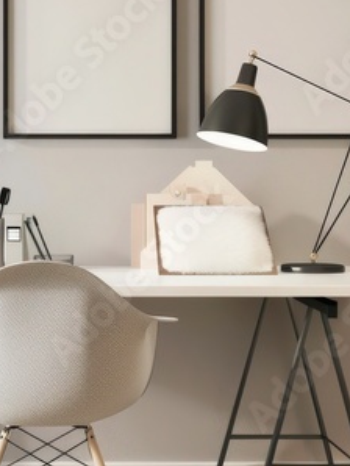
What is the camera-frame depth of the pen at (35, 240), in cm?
276.3
